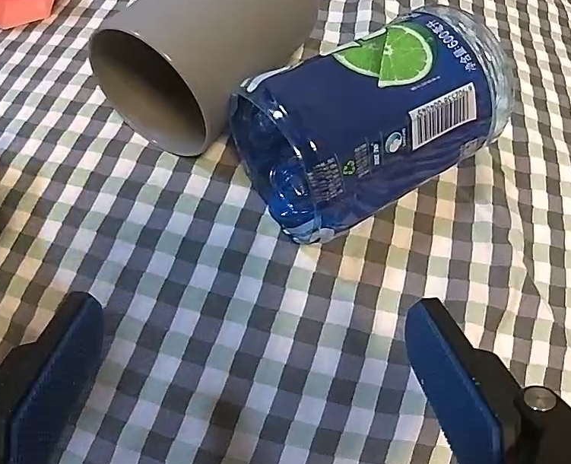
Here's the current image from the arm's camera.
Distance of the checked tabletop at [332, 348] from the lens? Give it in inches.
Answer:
Approximately 7.0 inches.
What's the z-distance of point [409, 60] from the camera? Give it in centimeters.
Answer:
Approximately 16.1 centimeters.
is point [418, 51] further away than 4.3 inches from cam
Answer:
Yes.
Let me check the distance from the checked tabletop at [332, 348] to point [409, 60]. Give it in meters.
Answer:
Approximately 0.112 meters.
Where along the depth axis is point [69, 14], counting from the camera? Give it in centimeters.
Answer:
Approximately 26.4 centimeters.
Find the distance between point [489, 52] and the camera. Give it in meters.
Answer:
Approximately 0.171 meters.
